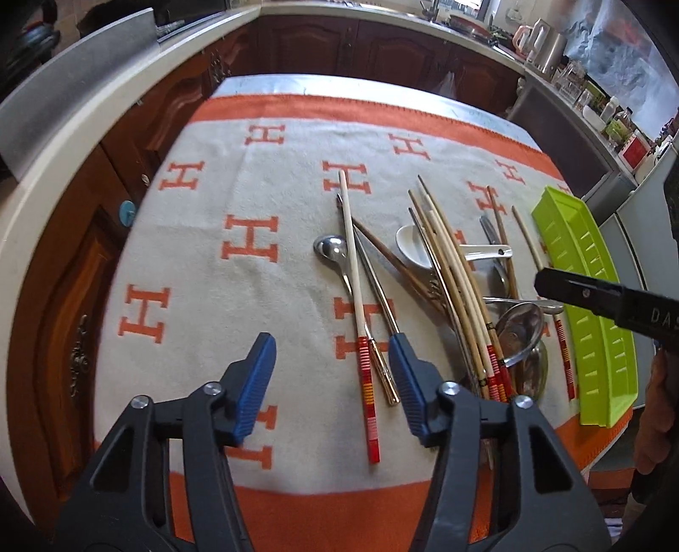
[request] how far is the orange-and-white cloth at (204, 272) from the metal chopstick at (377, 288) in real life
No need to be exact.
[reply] 5 inches
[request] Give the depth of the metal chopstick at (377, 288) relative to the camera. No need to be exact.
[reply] 8 inches
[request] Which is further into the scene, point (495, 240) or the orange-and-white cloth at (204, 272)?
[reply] Point (495, 240)
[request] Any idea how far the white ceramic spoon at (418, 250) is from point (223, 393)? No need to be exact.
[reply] 7 inches
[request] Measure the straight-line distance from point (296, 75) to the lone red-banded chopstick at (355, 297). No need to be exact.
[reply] 17 inches
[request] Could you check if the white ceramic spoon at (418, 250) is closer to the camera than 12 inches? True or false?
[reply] True
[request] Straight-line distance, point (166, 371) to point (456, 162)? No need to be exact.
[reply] 15 inches
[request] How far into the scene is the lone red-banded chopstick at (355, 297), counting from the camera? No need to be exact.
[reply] 7 inches
